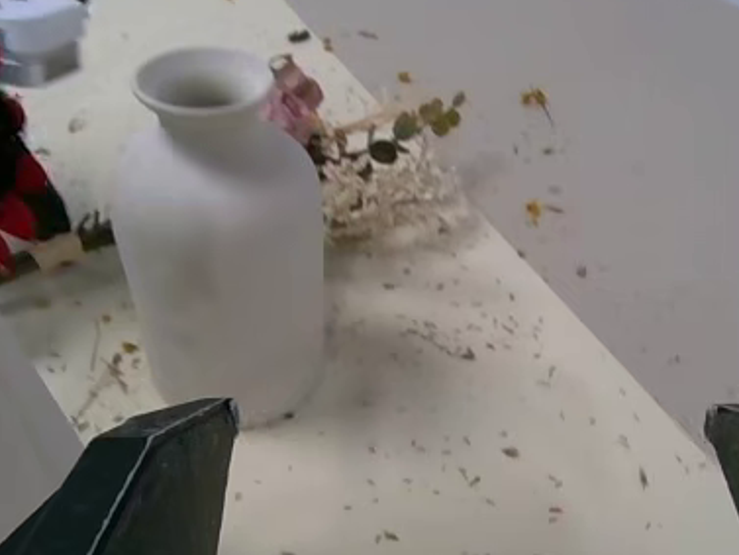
In this image, which is closer: the bottle vase at (220, 252) or the spot at (612, 201)?
the bottle vase at (220, 252)
In this image, which is closer: the spot at (447, 342) or the spot at (555, 467)?
the spot at (555, 467)
In this image, which is closer: the spot at (510, 340) or the spot at (185, 316)?
the spot at (185, 316)
In this image, which is closer: the spot at (48, 424) or the spot at (232, 418)?
the spot at (232, 418)
How distant is the bottle vase at (220, 252) from the spot at (555, 467)? [mm]
approx. 166 mm
How far apart are the spot at (447, 342) and the spot at (612, 201) in real space, point to point? [mm]
approx. 174 mm
